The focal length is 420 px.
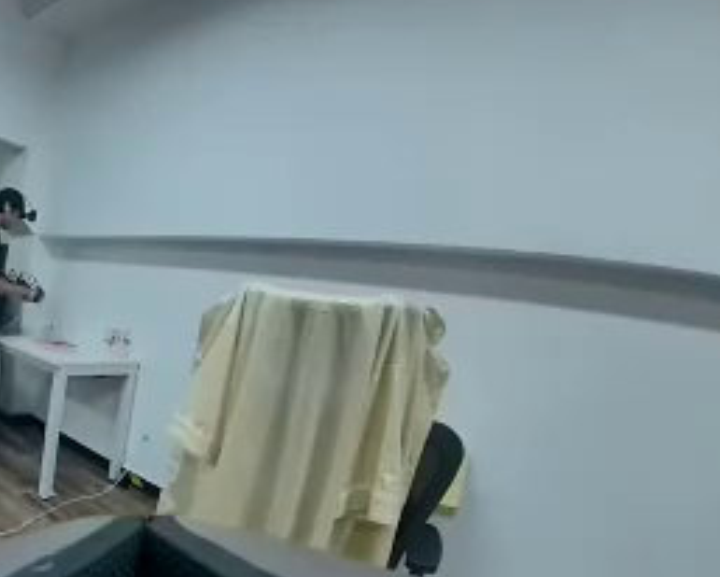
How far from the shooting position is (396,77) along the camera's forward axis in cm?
182.2

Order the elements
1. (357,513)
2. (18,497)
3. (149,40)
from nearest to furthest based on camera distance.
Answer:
(357,513) < (18,497) < (149,40)

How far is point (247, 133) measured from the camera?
202.1 centimetres

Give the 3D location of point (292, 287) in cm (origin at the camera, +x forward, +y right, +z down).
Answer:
(198.9, -30.2, -0.7)

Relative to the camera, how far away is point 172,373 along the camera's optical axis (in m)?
2.12

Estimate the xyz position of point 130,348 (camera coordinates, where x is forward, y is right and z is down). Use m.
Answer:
(2.226, -1.314, 0.361)

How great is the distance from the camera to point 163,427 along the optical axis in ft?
6.91

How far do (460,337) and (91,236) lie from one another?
7.170 ft

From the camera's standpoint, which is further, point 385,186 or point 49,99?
point 49,99

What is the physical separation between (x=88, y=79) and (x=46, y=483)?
278.5cm

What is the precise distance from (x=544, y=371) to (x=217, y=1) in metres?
2.47

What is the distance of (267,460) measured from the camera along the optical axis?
64.7cm

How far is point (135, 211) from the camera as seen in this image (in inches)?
86.85

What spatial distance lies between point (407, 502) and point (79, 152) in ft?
9.51

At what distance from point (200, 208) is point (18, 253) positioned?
1873 mm

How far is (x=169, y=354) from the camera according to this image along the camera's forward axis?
7.034 feet

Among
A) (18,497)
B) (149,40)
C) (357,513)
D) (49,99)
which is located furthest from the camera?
(49,99)

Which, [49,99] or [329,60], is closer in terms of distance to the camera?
[329,60]

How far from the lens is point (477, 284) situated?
1773 mm

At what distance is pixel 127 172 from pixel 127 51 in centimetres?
92.4

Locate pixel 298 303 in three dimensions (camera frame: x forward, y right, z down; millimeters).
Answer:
(658, -91, 23)

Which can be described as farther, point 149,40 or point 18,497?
point 149,40

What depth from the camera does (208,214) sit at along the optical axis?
6.725 feet
